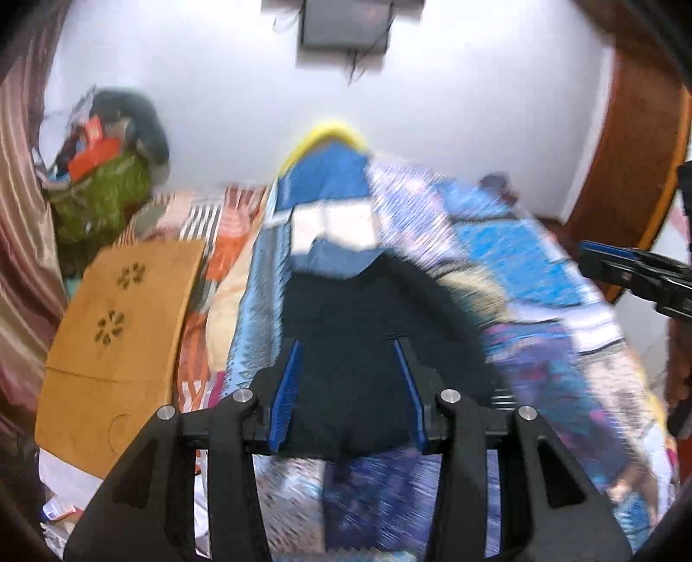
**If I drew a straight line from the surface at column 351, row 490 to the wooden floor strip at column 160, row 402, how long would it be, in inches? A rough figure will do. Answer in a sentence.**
I can't find the wooden floor strip in this picture.

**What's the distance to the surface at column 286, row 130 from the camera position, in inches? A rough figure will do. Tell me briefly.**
45 inches from the camera.

